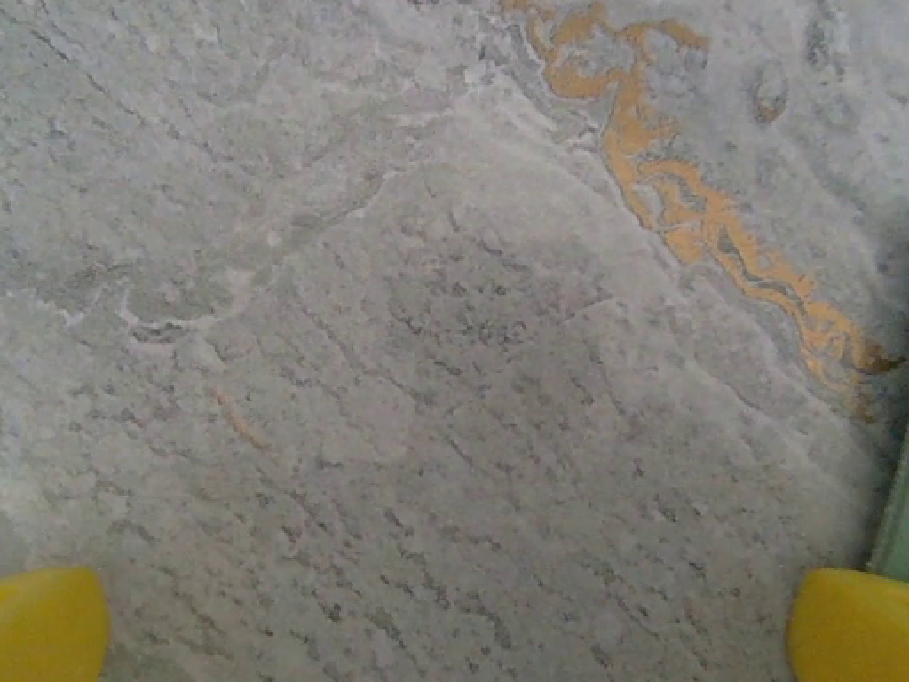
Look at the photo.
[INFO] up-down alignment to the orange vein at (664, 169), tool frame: Up: 2.1 inches
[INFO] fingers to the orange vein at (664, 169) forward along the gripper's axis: 1.0 inches
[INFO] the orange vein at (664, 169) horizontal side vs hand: Right
